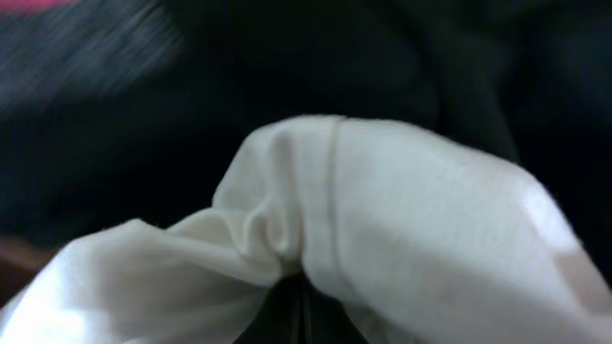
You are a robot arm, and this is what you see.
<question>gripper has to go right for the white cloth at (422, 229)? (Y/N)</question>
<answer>Y</answer>
